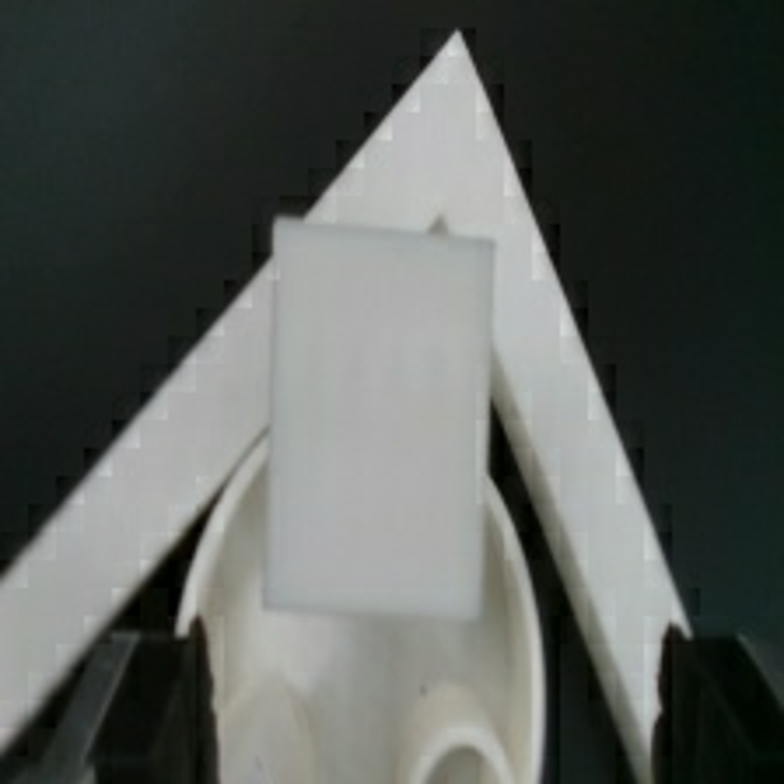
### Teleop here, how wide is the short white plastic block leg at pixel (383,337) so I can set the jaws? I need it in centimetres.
Roughly 3.4 centimetres.

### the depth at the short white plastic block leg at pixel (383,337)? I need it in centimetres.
Roughly 8.8 centimetres.

